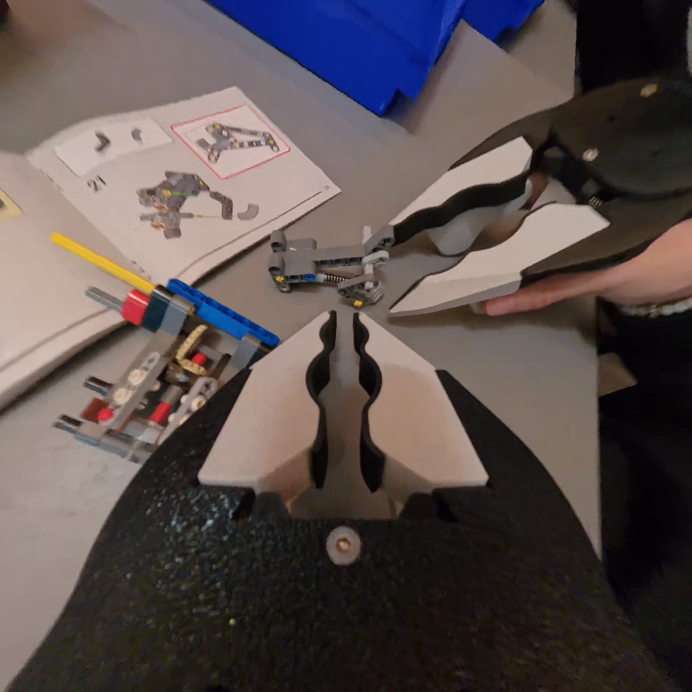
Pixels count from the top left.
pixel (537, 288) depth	16.7 centimetres
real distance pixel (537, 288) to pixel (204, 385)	18.2 centimetres
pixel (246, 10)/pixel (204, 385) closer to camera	pixel (204, 385)
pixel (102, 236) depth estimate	14.6 centimetres
